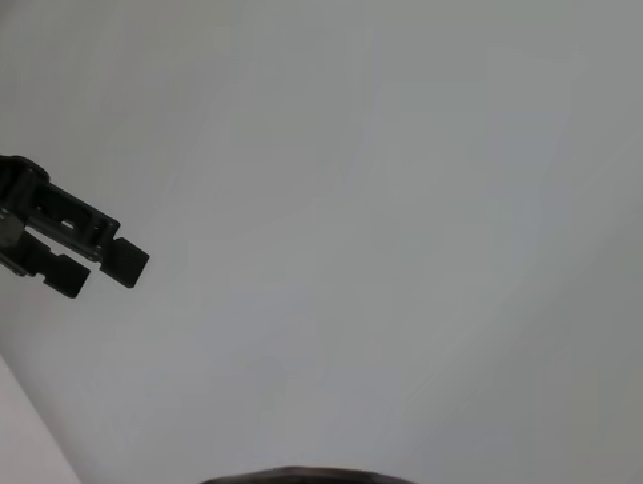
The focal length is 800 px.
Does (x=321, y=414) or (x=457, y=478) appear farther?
(x=321, y=414)

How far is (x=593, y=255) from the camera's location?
1.567ft

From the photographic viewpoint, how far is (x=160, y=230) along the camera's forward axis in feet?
2.336

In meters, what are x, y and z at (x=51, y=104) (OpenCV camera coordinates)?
(-0.304, -0.154, 0.918)

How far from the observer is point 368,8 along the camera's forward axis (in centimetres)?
68.3

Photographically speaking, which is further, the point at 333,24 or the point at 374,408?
the point at 333,24

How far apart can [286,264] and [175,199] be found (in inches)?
6.34

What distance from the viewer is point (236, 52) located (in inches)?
29.99

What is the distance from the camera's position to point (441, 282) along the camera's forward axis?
526 millimetres

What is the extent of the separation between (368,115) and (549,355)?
252 mm

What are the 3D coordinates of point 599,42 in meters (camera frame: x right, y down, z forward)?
(0.183, -0.131, 0.538)

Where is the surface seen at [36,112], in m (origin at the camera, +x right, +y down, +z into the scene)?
(-0.324, -0.147, 0.930)

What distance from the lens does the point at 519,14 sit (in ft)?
1.924

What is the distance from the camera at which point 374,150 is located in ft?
2.005

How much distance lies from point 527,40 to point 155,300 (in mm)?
357

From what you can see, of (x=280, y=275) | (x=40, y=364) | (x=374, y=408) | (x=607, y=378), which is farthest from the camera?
(x=40, y=364)

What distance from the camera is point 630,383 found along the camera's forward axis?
0.434 metres

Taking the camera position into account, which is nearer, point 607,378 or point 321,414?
point 607,378

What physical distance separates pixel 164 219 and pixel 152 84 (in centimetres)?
17.5

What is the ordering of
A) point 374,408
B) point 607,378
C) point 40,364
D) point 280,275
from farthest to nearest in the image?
point 40,364
point 280,275
point 374,408
point 607,378

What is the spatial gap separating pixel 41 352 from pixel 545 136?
0.474 meters

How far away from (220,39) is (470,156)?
332mm

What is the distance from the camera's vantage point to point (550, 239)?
0.497 m
